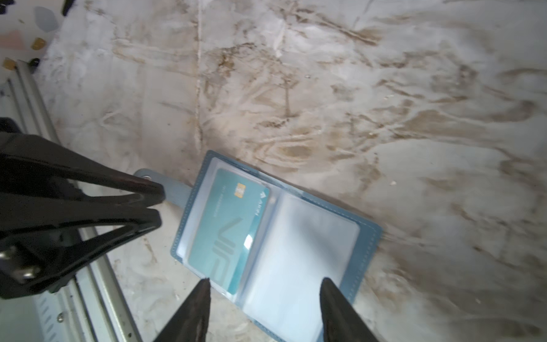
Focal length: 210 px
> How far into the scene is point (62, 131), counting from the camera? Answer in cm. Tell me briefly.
Point (62, 131) has a depth from the camera of 29.5 cm.
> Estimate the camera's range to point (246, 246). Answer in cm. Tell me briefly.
Looking through the camera, point (246, 246) is about 16.5 cm away.
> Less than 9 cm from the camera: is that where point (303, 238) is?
nope
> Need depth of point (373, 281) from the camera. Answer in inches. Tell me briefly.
From where the picture was taken, point (373, 281) is about 5.6 in away.
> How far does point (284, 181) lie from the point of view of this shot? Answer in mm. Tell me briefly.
Point (284, 181) lies at roughly 171 mm from the camera.
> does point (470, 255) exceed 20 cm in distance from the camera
nope
